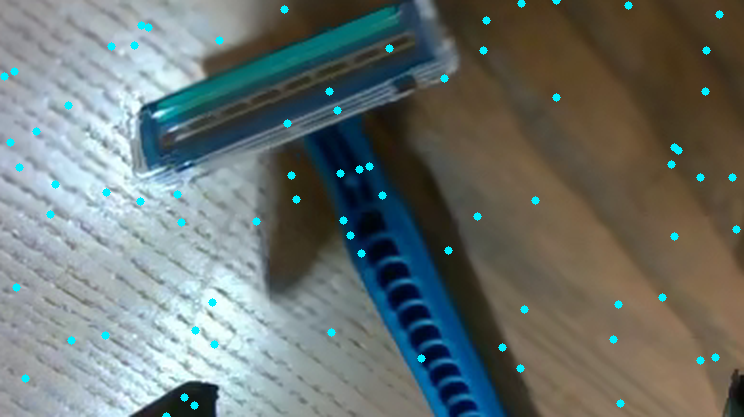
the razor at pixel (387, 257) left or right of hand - Left
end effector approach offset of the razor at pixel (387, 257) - 1.5 centimetres
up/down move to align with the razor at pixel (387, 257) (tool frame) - 1.8 centimetres up
